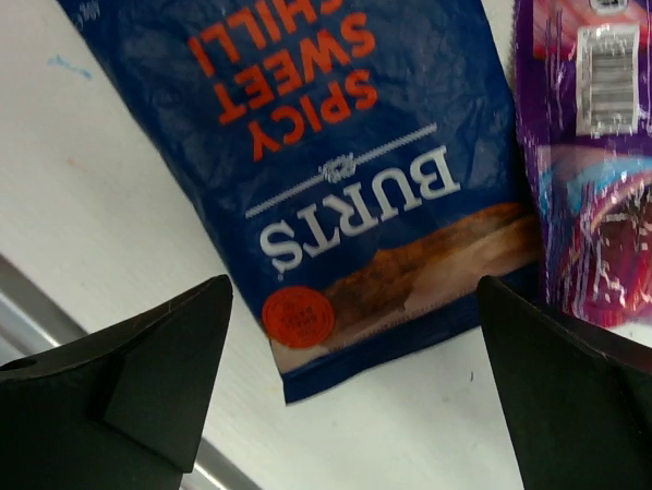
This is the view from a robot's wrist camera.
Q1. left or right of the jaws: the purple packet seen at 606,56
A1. From what I can see, right.

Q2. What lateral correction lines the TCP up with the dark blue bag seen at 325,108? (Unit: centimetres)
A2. For the dark blue bag seen at 325,108: 1.1 cm to the left.

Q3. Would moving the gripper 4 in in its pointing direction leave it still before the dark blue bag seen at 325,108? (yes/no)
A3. no

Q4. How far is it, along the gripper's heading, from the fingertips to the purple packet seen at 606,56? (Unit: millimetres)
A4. Roughly 53 mm.

